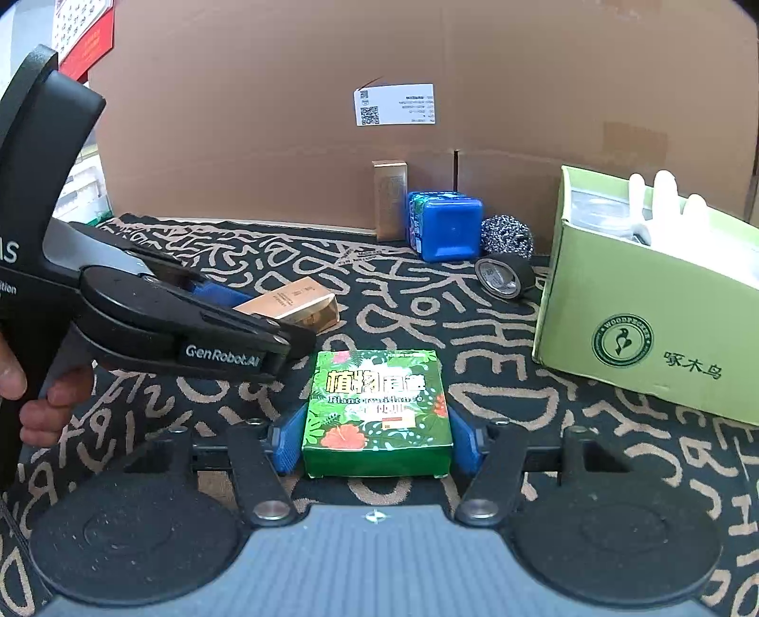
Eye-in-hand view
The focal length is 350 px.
The green box @ (377,413) is approximately 5.3 cm in width.
The z-distance from the camera to the green box @ (377,413) is 12.8 cm.
The gold box @ (297,309) has a depth from the camera of 20.4 cm.
